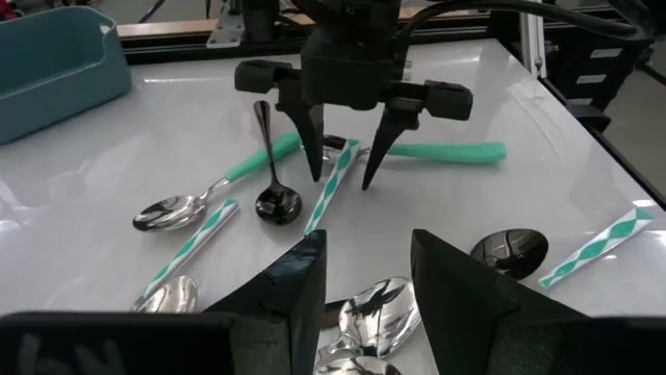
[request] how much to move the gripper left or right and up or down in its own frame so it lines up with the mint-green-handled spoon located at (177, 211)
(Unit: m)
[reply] Left by 0.140 meters, then down by 0.054 meters.
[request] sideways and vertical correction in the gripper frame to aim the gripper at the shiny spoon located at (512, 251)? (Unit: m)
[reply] Right by 0.111 meters, then down by 0.062 meters.
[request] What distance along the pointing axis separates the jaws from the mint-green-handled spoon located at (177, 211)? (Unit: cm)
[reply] Approx. 15.5 centimeters.
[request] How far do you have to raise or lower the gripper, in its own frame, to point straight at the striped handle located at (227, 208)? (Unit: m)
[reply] Down by 0.056 meters.
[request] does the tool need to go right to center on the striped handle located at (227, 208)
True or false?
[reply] False.
